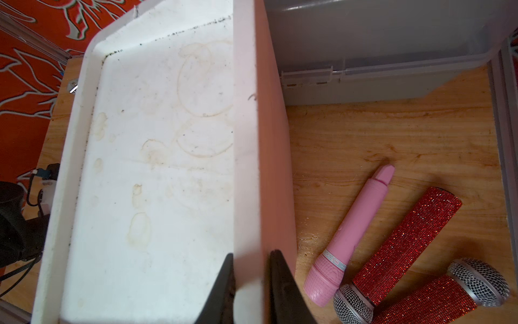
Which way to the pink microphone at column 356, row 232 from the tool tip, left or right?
With the gripper as reference, the pink microphone at column 356, row 232 sits to the right.
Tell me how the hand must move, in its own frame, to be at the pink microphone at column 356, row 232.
Using the gripper's own axes, the move from the fingertips to the pink microphone at column 356, row 232 is 15.7 cm right, 13.6 cm down and 14.3 cm forward.
